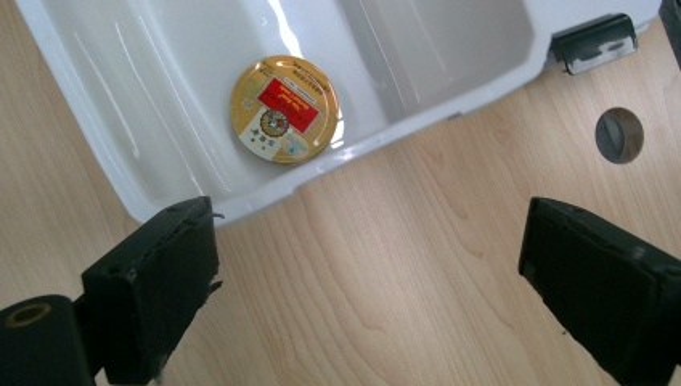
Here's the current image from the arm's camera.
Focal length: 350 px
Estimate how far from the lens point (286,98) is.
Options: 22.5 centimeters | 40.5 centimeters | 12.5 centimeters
22.5 centimeters
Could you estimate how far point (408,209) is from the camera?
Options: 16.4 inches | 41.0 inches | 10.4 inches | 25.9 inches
10.4 inches
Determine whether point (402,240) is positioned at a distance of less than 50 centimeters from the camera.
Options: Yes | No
Yes
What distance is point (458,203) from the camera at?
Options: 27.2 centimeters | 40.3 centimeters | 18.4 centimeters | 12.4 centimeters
27.2 centimeters
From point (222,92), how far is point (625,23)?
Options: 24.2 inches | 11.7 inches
11.7 inches
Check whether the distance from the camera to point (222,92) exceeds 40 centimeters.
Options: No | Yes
No
